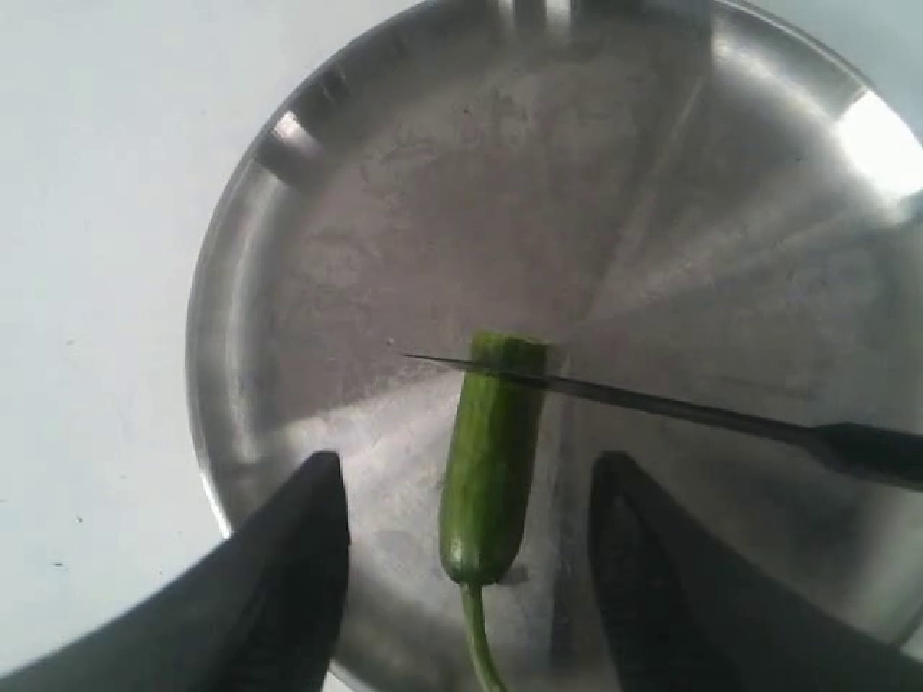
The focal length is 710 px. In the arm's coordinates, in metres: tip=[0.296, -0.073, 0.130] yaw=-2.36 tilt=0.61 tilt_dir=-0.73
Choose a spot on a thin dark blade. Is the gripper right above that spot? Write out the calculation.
Thin dark blade: at (649, 404)
Where the gripper would land: (477, 501)
Gap right in the image ≈ 0.056 m
Gap up in the image ≈ 0.031 m
Image right, in the arm's axes = (cos(yaw), sin(yaw)) = (cos(-2.36), sin(-2.36)) = (-0.710, -0.704)
Image up, in the arm's axes = (-sin(yaw), cos(yaw)) = (0.704, -0.710)
Move = gap right × image right + gap up × image up = 0.056 × (-0.710, -0.704) + 0.031 × (0.704, -0.710) = (-0.018, -0.061) m
Target = tip + move = (0.296, -0.073) + (-0.018, -0.061) = (0.278, -0.134) m
Distance to move = √((-0.018)² + (-0.061)²) = 0.064 m
Lined up (within 0.02 m)? 0.064 ≥ 0.02, so no
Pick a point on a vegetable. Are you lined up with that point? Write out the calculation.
Vegetable: at (491, 460)
Where the gripper would land: (477, 501)
Gap right in the image ≈ 0.003 m
Gap up in the image ≈ 0.012 m
Image right, in the arm's axes = (cos(yaw), sin(yaw)) = (cos(-2.36), sin(-2.36)) = (-0.710, -0.704)
Image up, in the arm's axes = (-sin(yaw), cos(yaw)) = (0.704, -0.710)
Move = gap right × image right + gap up × image up = 0.003 × (-0.710, -0.704) + 0.012 × (0.704, -0.710) = (0.006, -0.011) m
Target = tip + move = (0.296, -0.073) + (0.006, -0.011) = (0.302, -0.084) m
Distance to move = √(0.006² + (-0.011)²) = 0.013 m
Lined up (within 0.02 m)? 0.013 < 0.02, so yes
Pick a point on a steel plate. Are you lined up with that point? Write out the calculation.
Steel plate: at (431, 186)
Where the gripper would land: (477, 501)
Gap right in the image ≈ -0.017 m
Gap up in the image ≈ 0.112 m
Image right, in the arm's axes = (cos(yaw), sin(yaw)) = (cos(-2.36), sin(-2.36)) = (-0.710, -0.704)
Image up, in the arm's axes = (-sin(yaw), cos(yaw)) = (0.704, -0.710)
Move = gap right × image right + gap up × image up = -0.017 × (-0.710, -0.704) + 0.112 × (0.704, -0.710) = (0.091, -0.068) m
Target = tip + move = (0.296, -0.073) + (0.091, -0.068) = (0.387, -0.141) m
Distance to move = √(0.091² + (-0.068)²) = 0.114 m
Lined up (within 0.02 m)? 0.114 ≥ 0.02, so no
